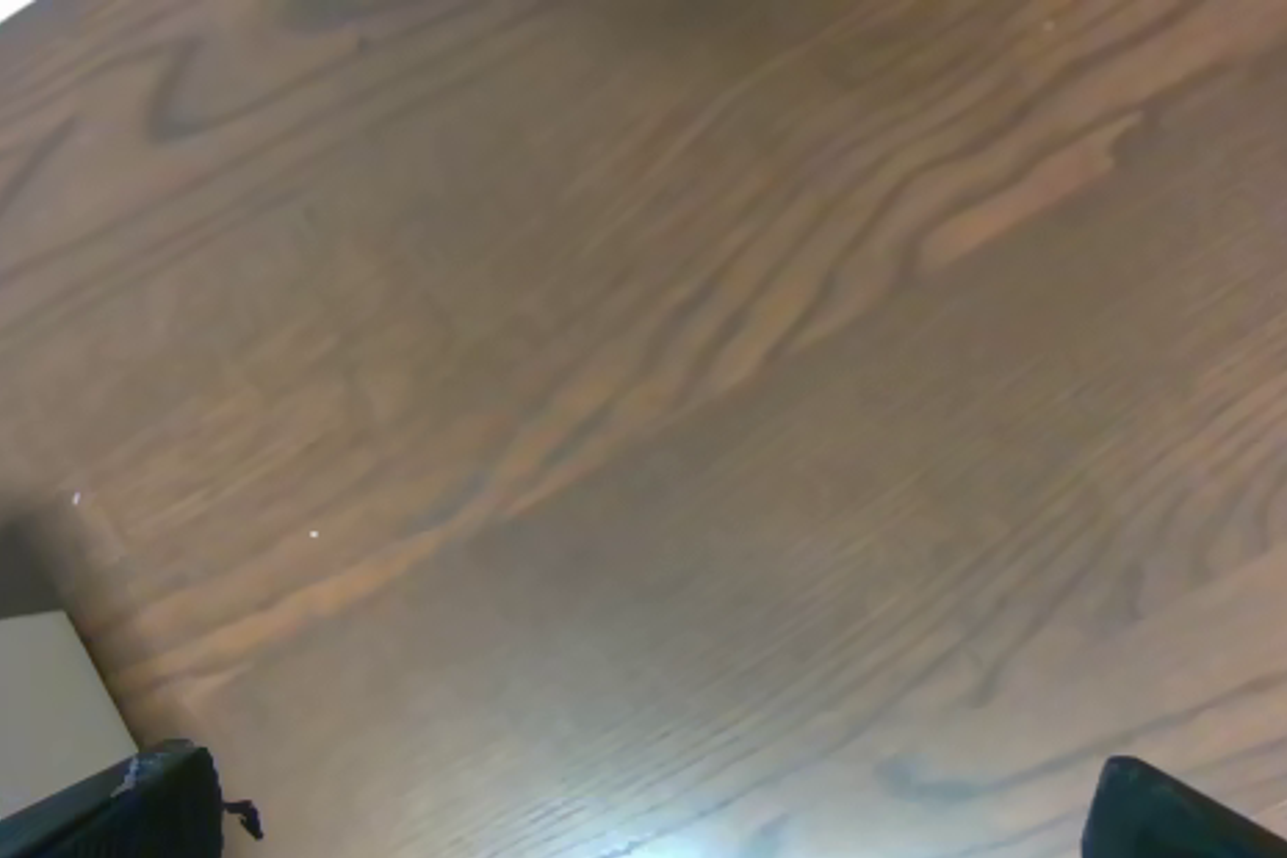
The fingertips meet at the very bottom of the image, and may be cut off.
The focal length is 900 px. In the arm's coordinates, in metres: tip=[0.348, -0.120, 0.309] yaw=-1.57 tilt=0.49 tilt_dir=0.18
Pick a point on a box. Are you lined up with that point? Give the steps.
Box: at (1, 673)
Where the gripper would land: (710, 608)
Gap right in the image ≈ -0.302 m
Gap up in the image ≈ -0.029 m
Image right, in the arm's axes = (cos(yaw), sin(yaw)) = (cos(-1.57), sin(-1.57)) = (0.001, -1.000)
Image up, in the arm's axes = (-sin(yaw), cos(yaw)) = (1.000, 0.001)
Move = gap right * image right + gap up * image up = -0.302 * (0.001, -1.000) + (-0.029) * (1.000, 0.001) = (-0.029, 0.302) m
New position = tip + move = (0.348, -0.120) + (-0.029, 0.302) = (0.319, 0.182) m
Length of the move = sqrt((-0.029)^2 + 0.302^2) = 0.303 m
Lined up (within 0.02 m)? 0.303 >= 0.02, so no
